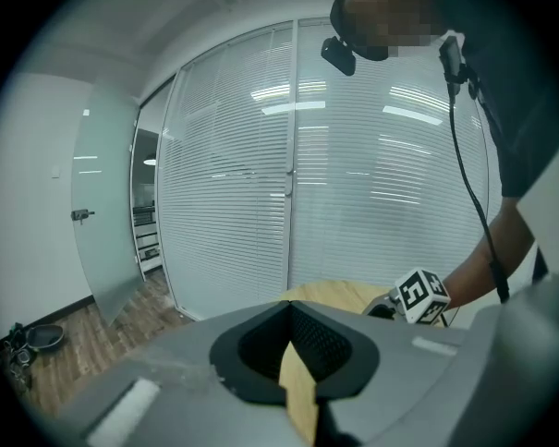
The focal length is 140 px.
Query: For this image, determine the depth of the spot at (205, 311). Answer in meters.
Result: 0.977 m
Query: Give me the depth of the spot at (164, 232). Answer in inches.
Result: 39.2 in
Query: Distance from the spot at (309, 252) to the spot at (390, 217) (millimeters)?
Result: 382 mm
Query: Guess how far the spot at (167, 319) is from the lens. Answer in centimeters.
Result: 109.8 cm
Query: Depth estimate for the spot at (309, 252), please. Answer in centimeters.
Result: 62.0 cm
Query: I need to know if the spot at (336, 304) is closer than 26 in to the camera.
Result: yes
